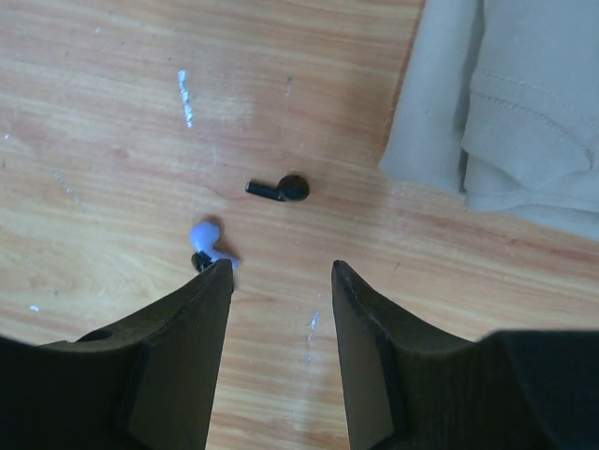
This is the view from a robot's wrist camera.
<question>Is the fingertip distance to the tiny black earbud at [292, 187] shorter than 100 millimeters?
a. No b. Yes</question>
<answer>b. Yes</answer>
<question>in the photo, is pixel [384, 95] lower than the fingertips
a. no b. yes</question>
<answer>a. no</answer>
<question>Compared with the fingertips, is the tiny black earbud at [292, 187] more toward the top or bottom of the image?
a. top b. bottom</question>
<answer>a. top</answer>
